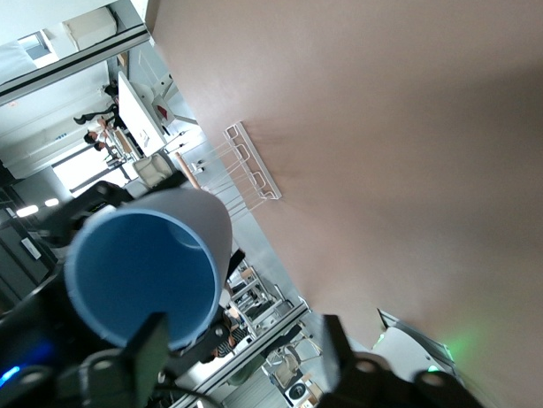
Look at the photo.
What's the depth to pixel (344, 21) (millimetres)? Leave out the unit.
422

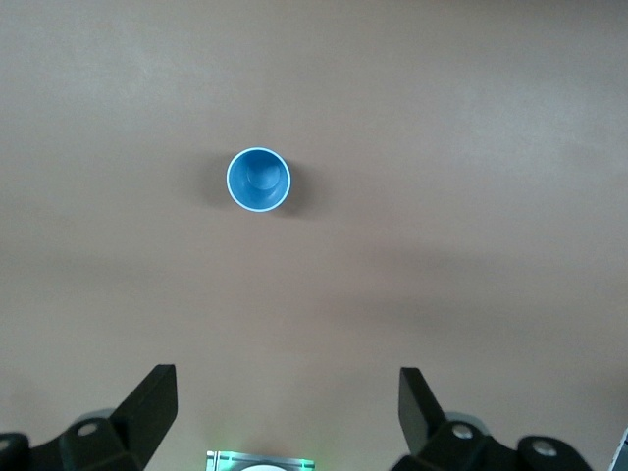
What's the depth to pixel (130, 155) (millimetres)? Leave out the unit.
554

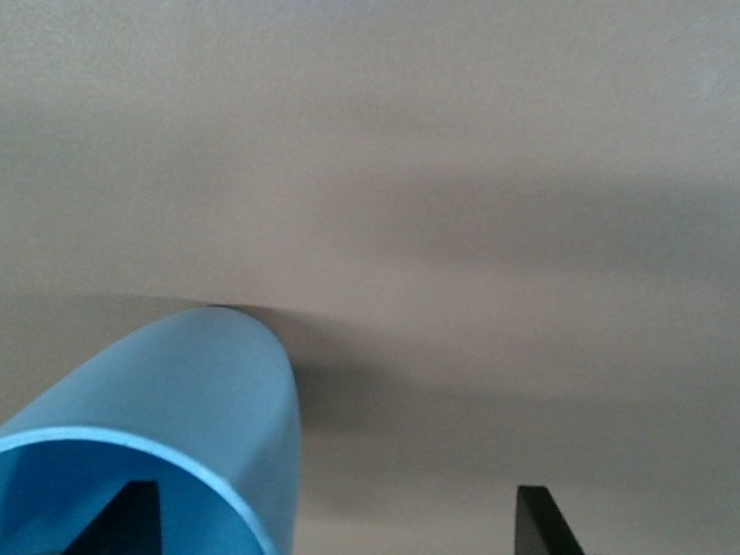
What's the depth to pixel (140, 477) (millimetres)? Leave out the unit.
198

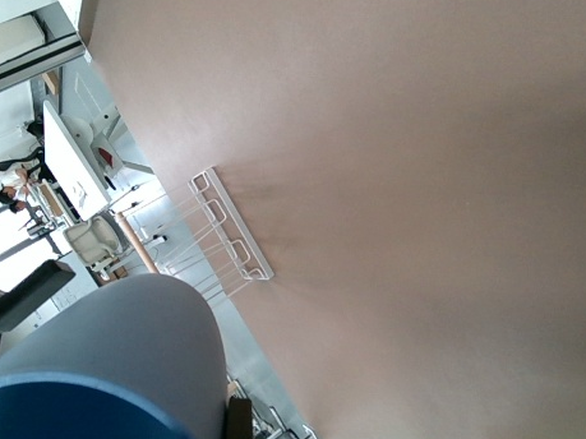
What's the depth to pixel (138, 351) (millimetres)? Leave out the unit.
124

